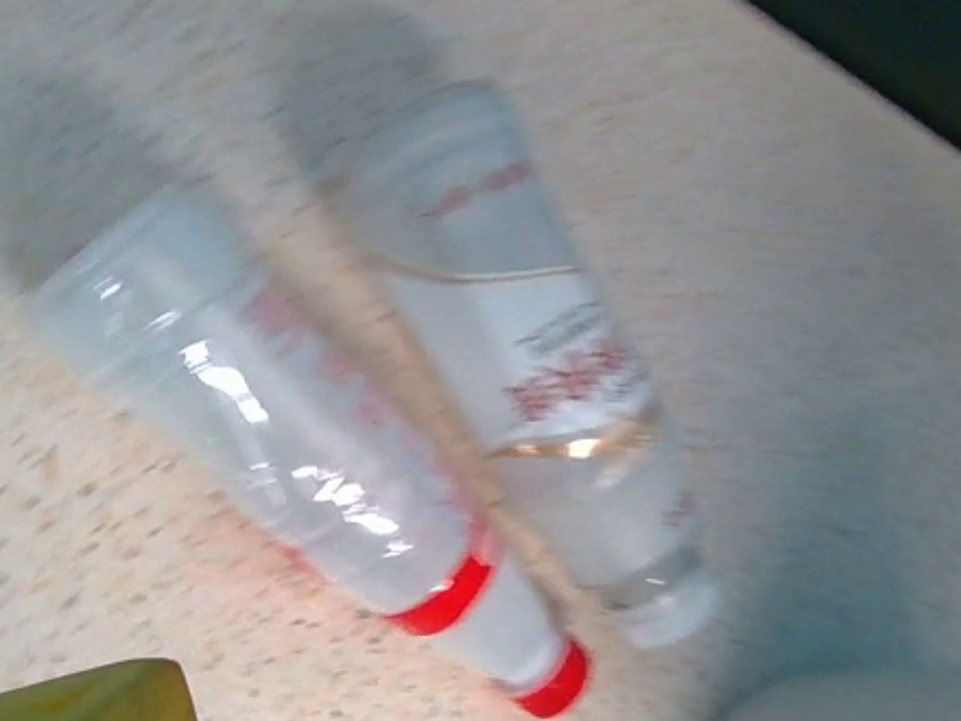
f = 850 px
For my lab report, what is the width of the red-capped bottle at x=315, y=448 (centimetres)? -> About 4.9 cm.
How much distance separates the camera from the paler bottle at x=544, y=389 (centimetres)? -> Depth: 26.7 cm.
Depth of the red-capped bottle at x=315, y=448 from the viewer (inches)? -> Its depth is about 8.9 in.
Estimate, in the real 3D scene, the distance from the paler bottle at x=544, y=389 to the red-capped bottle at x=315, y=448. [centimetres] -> Around 7.4 cm, point to point.
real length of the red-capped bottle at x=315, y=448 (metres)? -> Somewhere around 0.200 m.
